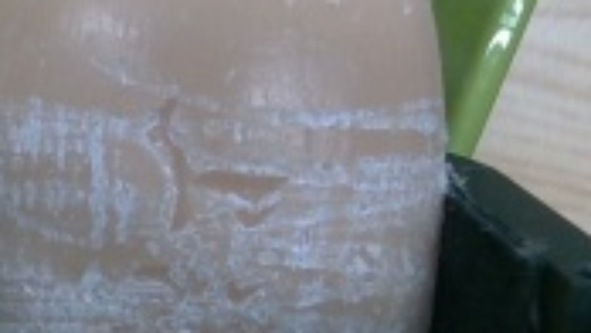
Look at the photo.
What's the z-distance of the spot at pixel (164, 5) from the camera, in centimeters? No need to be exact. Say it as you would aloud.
Seven centimetres
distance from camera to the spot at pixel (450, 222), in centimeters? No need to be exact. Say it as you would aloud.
Nine centimetres
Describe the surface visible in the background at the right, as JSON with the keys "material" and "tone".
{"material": "wood or wood-effect", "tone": "light"}
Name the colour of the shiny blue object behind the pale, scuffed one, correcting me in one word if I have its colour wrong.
Green
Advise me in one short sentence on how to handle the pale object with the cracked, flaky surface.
Grip it gently and evenly, as its cracked surface may flake or crumble.
